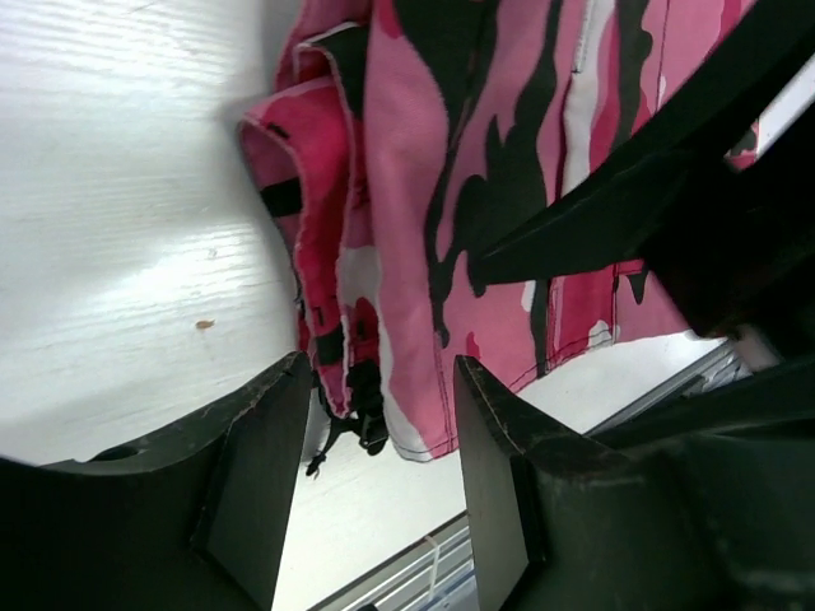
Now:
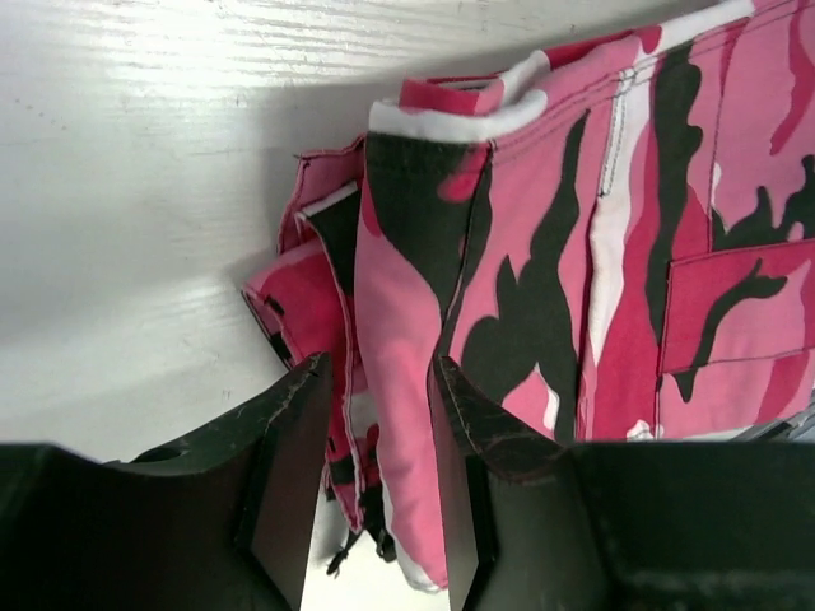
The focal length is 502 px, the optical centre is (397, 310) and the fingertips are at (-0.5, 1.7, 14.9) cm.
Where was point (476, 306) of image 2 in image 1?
[468, 161]
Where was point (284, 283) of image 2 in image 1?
[290, 107]
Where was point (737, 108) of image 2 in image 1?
[679, 24]
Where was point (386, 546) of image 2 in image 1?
[371, 433]
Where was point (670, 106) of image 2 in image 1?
[628, 3]
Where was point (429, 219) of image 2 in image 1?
[449, 15]
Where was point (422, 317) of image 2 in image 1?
[433, 137]
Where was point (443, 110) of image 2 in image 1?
out of view
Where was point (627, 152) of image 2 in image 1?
[596, 34]
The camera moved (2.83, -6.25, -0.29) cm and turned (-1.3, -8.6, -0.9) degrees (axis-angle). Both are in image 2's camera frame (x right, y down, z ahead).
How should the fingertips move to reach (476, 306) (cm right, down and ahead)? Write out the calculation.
In image 1: (468, 161)
Lens distortion: small
Without the rotation = (468, 161) rotated by (1.3, 8.6, 0.9) degrees = (551, 145)
Shift in y = 145 − 306 = -161 px
Pixels from centre = 145 − 310 = -165 px
Depth = (focal length × move down − pixels from centre × move ahead) ÷ shift = (502 × (-6.25) − (-165) × (-0.29)) ÷ (-161) = (-3137.5 − 47.85) ÷ (-161) = -3185.35 ÷ (-161) = 19.8 cm
Right of the camera = (x − centre x) × depth ÷ focal length = (476 − 397) × 19.8 ÷ 502 = 3.1 cm
Down from the camera = (y − centre y) × depth ÷ focal length = (306 − 310) × 19.8 ÷ 502 = -0.2 cm
From the fingertips = (right, down, depth) − fingertips = (3.1, -0.2, 19.8) − (-0.5, 1.7, 14.9) = (3.6, -1.9, 4.9) cm
Would the fingertips close on that exact spot? no
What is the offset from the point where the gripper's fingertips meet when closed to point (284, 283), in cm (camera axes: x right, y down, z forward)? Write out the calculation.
In image 1: (290, 107)
Lens distortion: small
Without the rotation = (290, 107) rotated by (1.3, 8.6, 0.9) degrees = (369, 97)
Shift in y = 97 − 283 = -186 px
Pixels from centre = 97 − 310 = -213 px
Depth = (focal length × move down − pixels from centre × move ahead) ÷ shift = (502 × (-6.25) − (-213) × (-0.29)) ÷ (-186) = (-3137.5 − 61.77) ÷ (-186) = -3199.27 ÷ (-186) = 17.2 cm
Right of the camera = (x − centre x) × depth ÷ focal length = (284 − 397) × 17.2 ÷ 502 = -3.9 cm
Down from the camera = (y − centre y) × depth ÷ focal length = (283 − 310) × 17.2 ÷ 502 = -0.9 cm
From the fingertips = (right, down, depth) − fingertips = (-3.9, -0.9, 17.2) − (-0.5, 1.7, 14.9) = (-3.4, -2.6, 2.3) cm
Would the fingertips close on that exact spot? no
